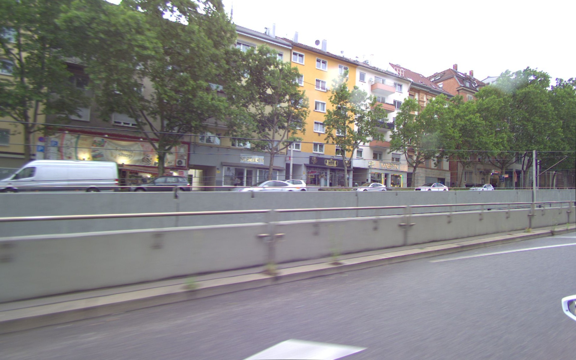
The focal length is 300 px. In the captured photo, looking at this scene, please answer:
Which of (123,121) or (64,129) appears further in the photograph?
(123,121)

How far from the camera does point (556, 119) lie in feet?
145

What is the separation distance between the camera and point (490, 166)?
59724 millimetres

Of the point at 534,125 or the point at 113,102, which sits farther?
the point at 534,125

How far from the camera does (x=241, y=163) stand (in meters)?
34.3

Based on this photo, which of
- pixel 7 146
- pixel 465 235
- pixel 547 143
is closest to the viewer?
pixel 465 235

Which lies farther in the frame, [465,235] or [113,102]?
[113,102]

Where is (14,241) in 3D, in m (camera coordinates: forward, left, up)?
(9.75, 9.11, -1.87)

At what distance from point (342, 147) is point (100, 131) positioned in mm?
25256

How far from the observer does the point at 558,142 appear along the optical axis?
1967 inches

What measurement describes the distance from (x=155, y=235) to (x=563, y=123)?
63.9 m

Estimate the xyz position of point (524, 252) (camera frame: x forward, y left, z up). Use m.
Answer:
(6.54, -5.19, -1.50)

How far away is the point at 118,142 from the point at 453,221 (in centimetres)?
3027

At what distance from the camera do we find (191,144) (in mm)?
32290

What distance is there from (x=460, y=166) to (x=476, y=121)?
1711 cm

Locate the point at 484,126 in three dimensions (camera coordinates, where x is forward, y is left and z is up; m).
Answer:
(43.18, -28.36, 7.82)

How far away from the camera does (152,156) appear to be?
3030cm

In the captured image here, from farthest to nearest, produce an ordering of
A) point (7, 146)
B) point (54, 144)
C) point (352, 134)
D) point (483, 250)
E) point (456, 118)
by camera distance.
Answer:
point (456, 118) → point (352, 134) → point (7, 146) → point (54, 144) → point (483, 250)

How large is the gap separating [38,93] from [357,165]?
3824 cm

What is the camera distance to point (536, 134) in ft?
148

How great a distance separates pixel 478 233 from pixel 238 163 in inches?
1140

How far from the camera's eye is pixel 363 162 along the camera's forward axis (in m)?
43.9

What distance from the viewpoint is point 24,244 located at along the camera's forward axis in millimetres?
9884
